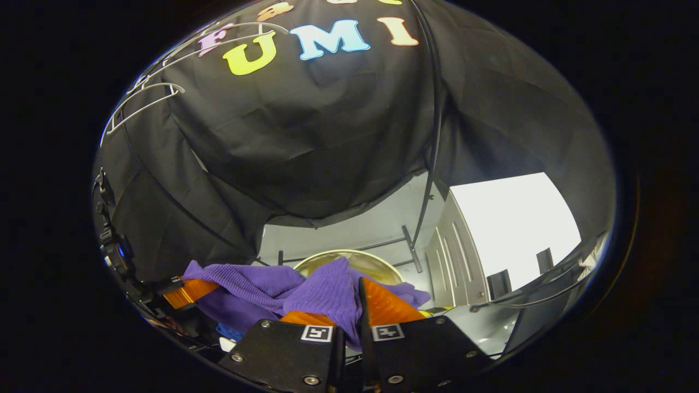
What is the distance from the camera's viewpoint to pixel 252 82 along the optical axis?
55.3cm

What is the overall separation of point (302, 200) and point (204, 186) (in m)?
0.727

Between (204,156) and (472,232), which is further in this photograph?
(204,156)

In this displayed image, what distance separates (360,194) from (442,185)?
0.619 metres

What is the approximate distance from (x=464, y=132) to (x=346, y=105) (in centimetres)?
65.0

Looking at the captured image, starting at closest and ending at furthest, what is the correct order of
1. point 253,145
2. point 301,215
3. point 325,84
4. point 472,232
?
point 472,232 < point 325,84 < point 253,145 < point 301,215

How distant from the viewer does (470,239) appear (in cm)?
31.4

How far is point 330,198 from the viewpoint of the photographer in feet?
4.031

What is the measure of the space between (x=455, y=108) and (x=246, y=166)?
1.246m

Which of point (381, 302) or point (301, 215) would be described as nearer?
point (381, 302)

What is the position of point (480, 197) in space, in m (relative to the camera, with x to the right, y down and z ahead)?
(0.342, -0.010, 0.369)

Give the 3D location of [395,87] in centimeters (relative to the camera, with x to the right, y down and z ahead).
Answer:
(22.6, -64.7, 68.9)

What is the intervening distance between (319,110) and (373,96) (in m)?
0.276

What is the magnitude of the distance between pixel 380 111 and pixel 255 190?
3.069 ft

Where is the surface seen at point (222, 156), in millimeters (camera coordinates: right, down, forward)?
(-766, -300, 808)

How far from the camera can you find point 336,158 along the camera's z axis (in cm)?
97.5

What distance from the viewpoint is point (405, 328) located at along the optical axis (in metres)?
0.062

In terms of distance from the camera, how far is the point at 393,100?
2.452ft

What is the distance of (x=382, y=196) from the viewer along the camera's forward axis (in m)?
1.291

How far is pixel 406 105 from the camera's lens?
77.7 centimetres

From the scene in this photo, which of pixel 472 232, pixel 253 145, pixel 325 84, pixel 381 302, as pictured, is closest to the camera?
pixel 381 302

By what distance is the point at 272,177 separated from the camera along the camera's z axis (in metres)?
0.995

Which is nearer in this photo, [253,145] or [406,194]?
[253,145]
